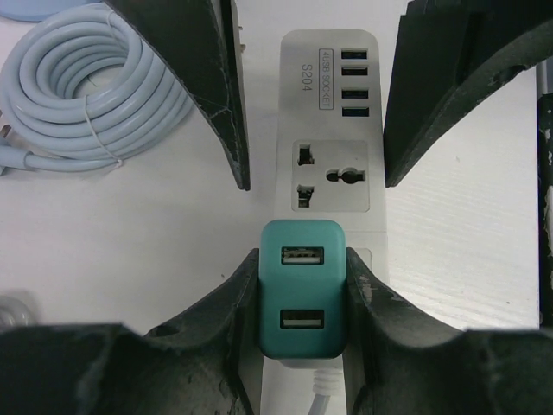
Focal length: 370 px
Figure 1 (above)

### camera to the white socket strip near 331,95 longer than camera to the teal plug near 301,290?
yes

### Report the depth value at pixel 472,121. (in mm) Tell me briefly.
243 millimetres.

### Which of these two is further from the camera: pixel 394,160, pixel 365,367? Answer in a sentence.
Pixel 394,160 sits farther back.

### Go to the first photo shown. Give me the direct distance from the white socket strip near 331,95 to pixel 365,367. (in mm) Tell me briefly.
About 157 millimetres.

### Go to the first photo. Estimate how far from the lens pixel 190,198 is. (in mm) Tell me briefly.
Looks like 227 millimetres.

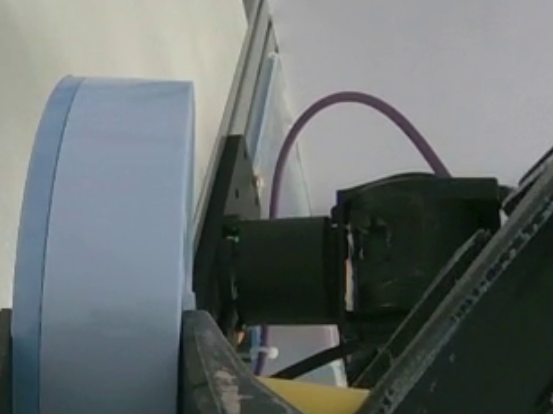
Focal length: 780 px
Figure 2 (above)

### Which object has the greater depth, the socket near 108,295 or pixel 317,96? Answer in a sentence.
The farther one is pixel 317,96.

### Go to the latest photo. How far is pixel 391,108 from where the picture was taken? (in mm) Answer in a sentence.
It's 741 millimetres away.

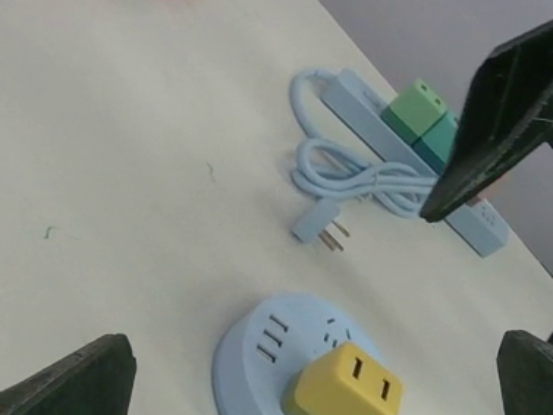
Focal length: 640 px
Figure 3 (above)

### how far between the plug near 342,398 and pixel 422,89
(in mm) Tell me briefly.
Around 367 millimetres.

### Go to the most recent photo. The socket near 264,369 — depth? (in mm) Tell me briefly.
Close to 318 millimetres.

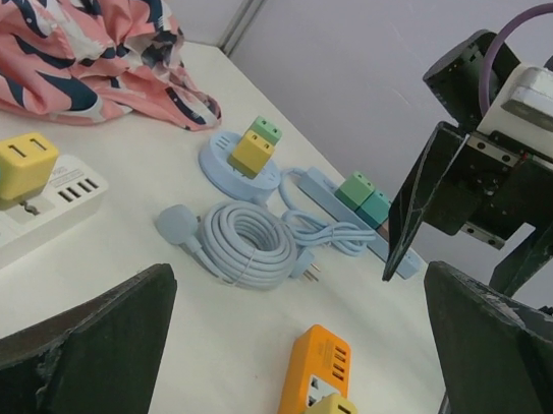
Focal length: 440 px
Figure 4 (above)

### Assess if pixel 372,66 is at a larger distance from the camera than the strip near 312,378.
yes

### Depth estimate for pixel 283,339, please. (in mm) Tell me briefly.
Around 431 millimetres.

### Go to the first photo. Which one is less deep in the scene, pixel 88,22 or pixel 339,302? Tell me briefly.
Closer: pixel 339,302

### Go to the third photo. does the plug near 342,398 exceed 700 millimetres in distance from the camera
no

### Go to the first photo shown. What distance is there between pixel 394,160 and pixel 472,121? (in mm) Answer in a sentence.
The distance is about 127 millimetres.

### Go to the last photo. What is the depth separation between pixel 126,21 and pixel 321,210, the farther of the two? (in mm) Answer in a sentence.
I'd say 111 millimetres.

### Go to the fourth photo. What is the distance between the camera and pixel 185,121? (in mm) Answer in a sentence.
The depth is 599 millimetres.

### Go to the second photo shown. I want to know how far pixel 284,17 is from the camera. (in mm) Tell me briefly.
Around 702 millimetres.

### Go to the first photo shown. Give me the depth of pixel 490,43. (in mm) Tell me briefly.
91 millimetres.

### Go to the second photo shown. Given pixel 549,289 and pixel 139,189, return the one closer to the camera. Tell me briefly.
pixel 139,189

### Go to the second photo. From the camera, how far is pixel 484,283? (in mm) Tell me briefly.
Maybe 147 millimetres.

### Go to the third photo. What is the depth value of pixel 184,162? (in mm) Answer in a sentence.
It's roughly 430 millimetres from the lens.

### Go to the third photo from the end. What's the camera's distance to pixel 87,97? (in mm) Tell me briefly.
140 millimetres from the camera.

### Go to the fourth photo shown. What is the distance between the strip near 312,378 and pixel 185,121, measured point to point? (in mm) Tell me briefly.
Somewhere around 377 millimetres.

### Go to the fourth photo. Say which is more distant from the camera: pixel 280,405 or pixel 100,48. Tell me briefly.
Probably pixel 100,48.

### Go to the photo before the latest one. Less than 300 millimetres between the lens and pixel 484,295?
no

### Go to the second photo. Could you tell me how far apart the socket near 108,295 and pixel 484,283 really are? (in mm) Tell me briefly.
Estimated: 68 millimetres.

